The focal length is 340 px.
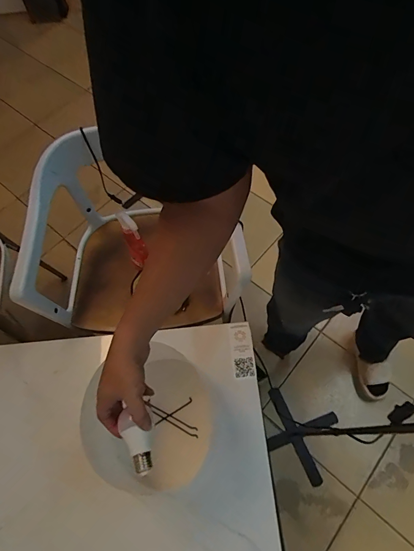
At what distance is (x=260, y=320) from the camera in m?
1.342

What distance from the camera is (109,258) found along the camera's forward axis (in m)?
1.093

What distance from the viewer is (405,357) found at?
1.370 m

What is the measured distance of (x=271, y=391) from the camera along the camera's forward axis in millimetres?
1321

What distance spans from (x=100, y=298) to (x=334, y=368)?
95.7cm

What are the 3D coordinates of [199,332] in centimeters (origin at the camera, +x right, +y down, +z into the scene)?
(-2.2, 16.3, 96.0)

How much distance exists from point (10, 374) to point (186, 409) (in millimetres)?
552

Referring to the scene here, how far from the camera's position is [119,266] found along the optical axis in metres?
1.110

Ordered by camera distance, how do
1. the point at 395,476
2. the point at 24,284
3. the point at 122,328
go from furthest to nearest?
the point at 395,476 > the point at 24,284 > the point at 122,328

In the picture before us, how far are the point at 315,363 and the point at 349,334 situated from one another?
180 millimetres

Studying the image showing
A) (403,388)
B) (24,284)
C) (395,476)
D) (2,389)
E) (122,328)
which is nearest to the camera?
(122,328)

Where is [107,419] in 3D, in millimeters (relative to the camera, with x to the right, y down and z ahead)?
(-149, 215, 500)

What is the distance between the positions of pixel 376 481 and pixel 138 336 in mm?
1213

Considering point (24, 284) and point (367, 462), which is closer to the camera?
point (24, 284)

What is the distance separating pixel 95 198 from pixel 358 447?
50.36 inches

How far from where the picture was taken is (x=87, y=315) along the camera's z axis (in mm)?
1026

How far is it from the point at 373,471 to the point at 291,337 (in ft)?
1.792

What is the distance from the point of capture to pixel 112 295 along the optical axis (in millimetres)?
1093

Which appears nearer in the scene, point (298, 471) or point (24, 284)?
point (24, 284)

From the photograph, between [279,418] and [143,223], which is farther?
[279,418]

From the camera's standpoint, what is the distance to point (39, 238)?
87.4 cm

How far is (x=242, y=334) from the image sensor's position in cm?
93.4

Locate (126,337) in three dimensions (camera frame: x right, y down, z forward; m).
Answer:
(-0.111, 0.085, 0.460)
